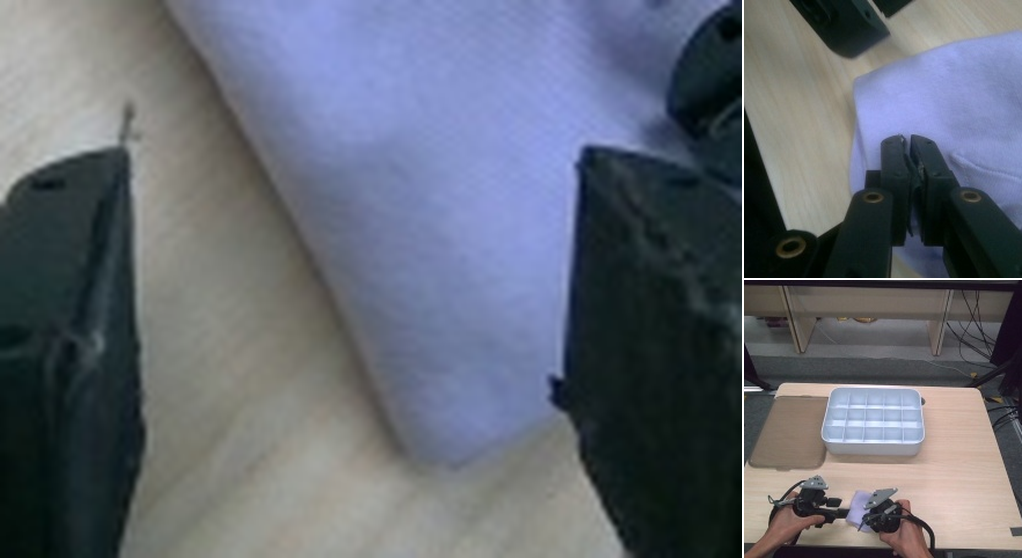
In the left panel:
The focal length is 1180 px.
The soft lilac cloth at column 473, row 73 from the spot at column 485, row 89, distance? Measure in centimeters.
0.3
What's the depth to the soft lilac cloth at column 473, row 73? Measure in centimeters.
13.8
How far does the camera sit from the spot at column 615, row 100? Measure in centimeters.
15.1
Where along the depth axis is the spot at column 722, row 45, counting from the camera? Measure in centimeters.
14.3
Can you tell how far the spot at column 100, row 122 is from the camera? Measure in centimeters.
13.6
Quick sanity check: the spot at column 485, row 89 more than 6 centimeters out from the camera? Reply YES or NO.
YES.
